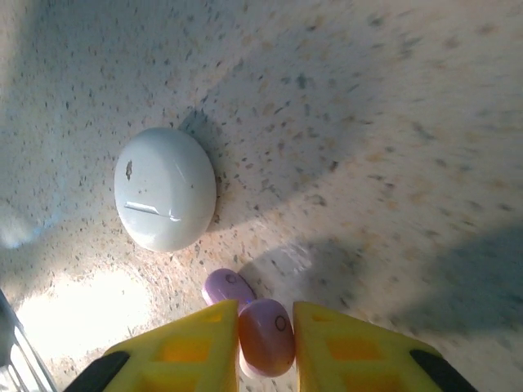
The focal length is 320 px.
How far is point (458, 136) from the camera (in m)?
0.080
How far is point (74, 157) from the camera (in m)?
0.188
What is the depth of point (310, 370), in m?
0.062
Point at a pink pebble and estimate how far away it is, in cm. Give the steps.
Location: (264, 328)
Endpoints: (264, 299), (268, 376)
Apparent size = √((268 - 264)² + (376 - 299)²) = 77 px
Physical size ≈ 2.0 cm
Distance = focal length · physical size / apparent size = 320 · 2.0 / 77 = 8.3 cm
